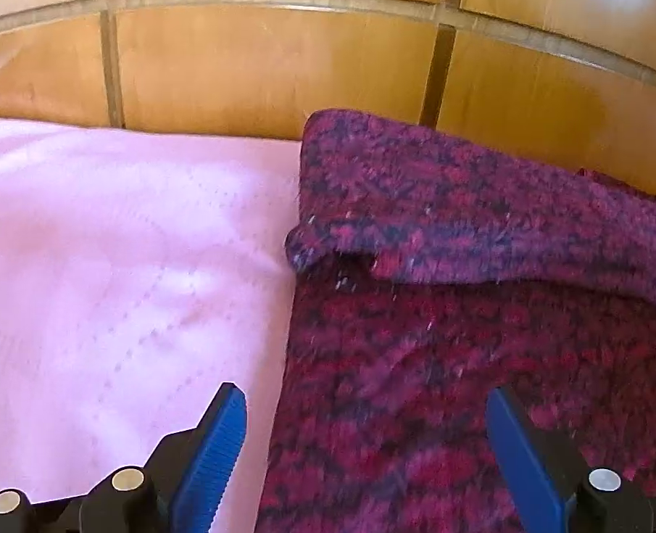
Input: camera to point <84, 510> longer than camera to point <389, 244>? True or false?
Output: false
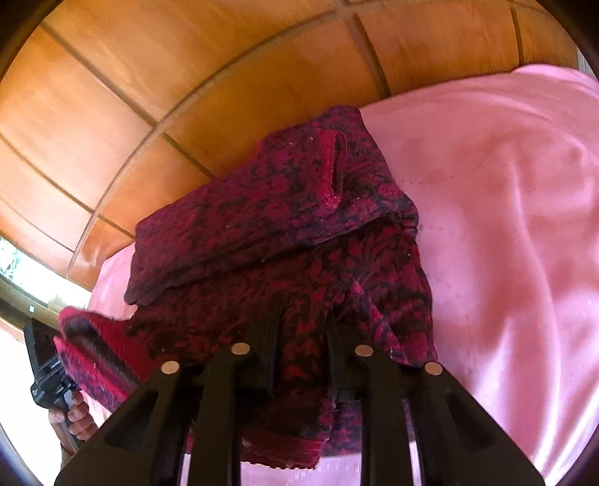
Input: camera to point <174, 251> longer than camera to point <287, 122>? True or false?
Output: false
